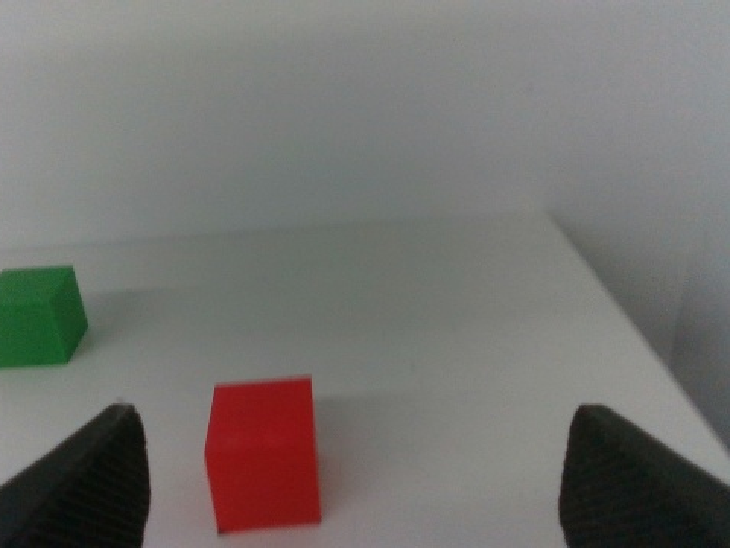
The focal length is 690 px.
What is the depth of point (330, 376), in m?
0.436
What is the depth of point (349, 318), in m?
0.496
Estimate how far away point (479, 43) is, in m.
0.570
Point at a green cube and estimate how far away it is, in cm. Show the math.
Position in the image: (31, 317)
Opposite edges: (27, 267), (33, 366)
Apparent size = sqrt((33 - 27)**2 + (366 - 267)**2) = 99 px
Real size ~ 7.0 cm
Depth = focal length * real size / apparent size = 690 * 7.0 / 99 = 48.8 cm
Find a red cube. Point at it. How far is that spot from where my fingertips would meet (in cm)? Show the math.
Where the fingertips would meet: at (356, 456), depth ~ 11.9 cm
Red cube: at (265, 454), depth ~ 30.5 cm
Forward = object depth - fingertip depth = 30.5 - 11.9 = 18.6 cm
Right of the fingertips ~ -3.0 cm
Down from the fingertips ~ 4.9 cm
Distance = sqrt(forward**2 + right**2 + down**2) = sqrt(18.6**2 + (-3.0)**2 + 4.9**2) = 19.5 cm
